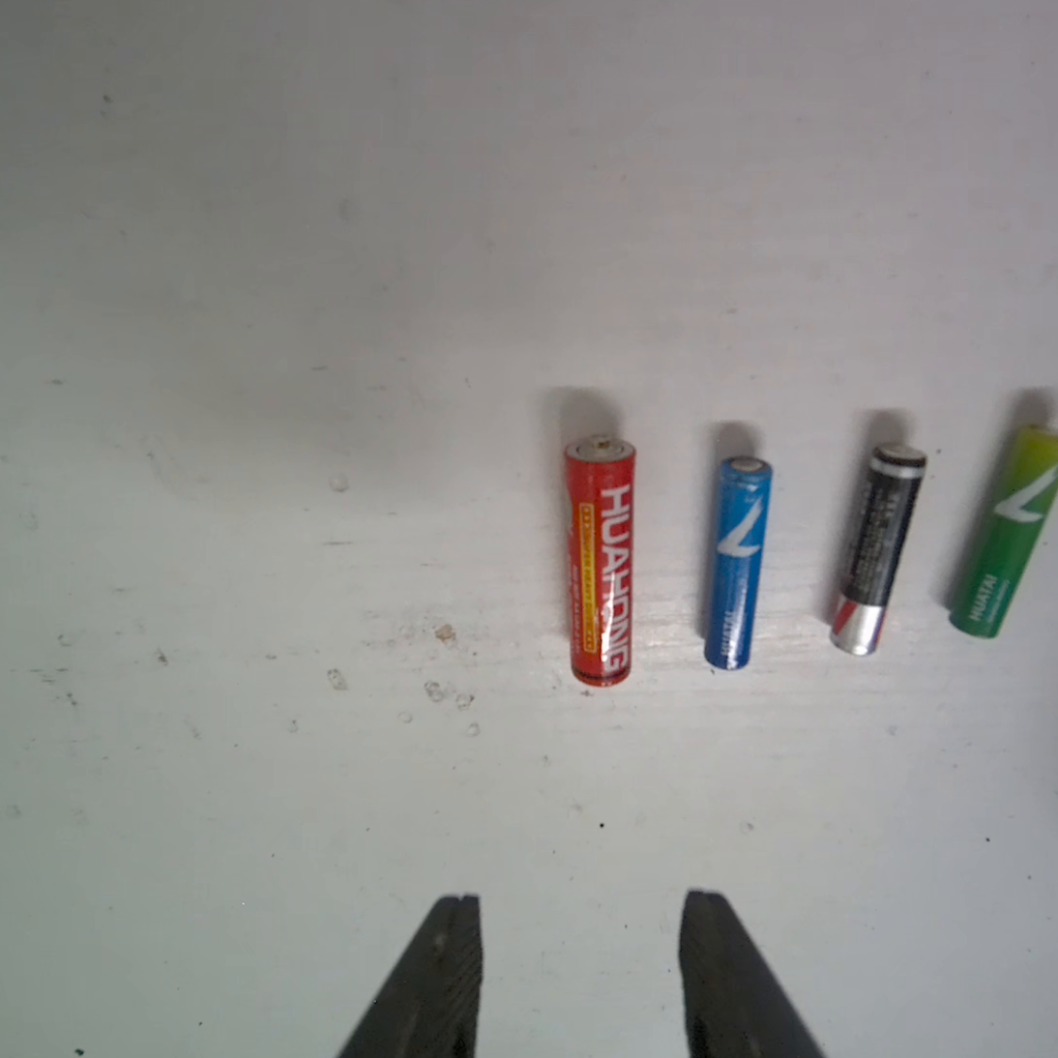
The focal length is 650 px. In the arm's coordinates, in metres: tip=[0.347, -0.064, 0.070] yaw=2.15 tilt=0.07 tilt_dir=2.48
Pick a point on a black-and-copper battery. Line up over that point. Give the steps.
Black-and-copper battery: at (896, 466)
Going straight down, the gripper lands at: (571, 671)
Error right in the picture ~ 0.062 m
Error up in the picture ~ 0.048 m
Picture right, in the arm's axes = (cos(yaw), sin(yaw)) = (cos(2.15), sin(2.15)) = (-0.547, 0.837)
Picture up, in the arm's axes = (-sin(yaw), cos(yaw)) = (-0.837, -0.547)
Move = error right * picture right + error up * picture up = 0.062 * (-0.547, 0.837) + 0.048 * (-0.837, -0.547) = (-0.074, 0.026) m
Goal = tip + move = (0.347, -0.064) + (-0.074, 0.026) = (0.273, -0.038) m
Distance to move = sqrt((-0.074)**2 + 0.026**2) = 0.078 m
Lined up before moving (within 0.02 m)? 0.078 >= 0.02, so no
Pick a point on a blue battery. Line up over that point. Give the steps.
Blue battery: at (742, 475)
Going straight down, the gripper lands at: (571, 671)
Error right in the picture ~ 0.033 m
Error up in the picture ~ 0.047 m
Picture right, in the arm's axes = (cos(yaw), sin(yaw)) = (cos(2.15), sin(2.15)) = (-0.547, 0.837)
Picture up, in the arm's axes = (-sin(yaw), cos(yaw)) = (-0.837, -0.547)
Move = error right * picture right + error up * picture up = 0.033 * (-0.547, 0.837) + 0.047 * (-0.837, -0.547) = (-0.057, 0.002) m
Goal = tip + move = (0.347, -0.064) + (-0.057, 0.002) = (0.290, -0.062) m
Distance to move = sqrt((-0.057)**2 + 0.002**2) = 0.057 m
Lined up before moving (within 0.02 m)? 0.057 >= 0.02, so no
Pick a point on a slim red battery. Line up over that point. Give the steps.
Slim red battery: at (600, 458)
Going straight down, the gripper lands at: (571, 671)
Error right in the picture ~ 0.006 m
Error up in the picture ~ 0.051 m
Picture right, in the arm's axes = (cos(yaw), sin(yaw)) = (cos(2.15), sin(2.15)) = (-0.547, 0.837)
Picture up, in the arm's axes = (-sin(yaw), cos(yaw)) = (-0.837, -0.547)
Move = error right * picture right + error up * picture up = 0.006 * (-0.547, 0.837) + 0.051 * (-0.837, -0.547) = (-0.046, -0.023) m
Goal = tip + move = (0.347, -0.064) + (-0.046, -0.023) = (0.301, -0.087) m
Distance to move = sqrt((-0.046)**2 + (-0.023)**2) = 0.051 m
Lined up before moving (within 0.02 m)? 0.051 >= 0.02, so no
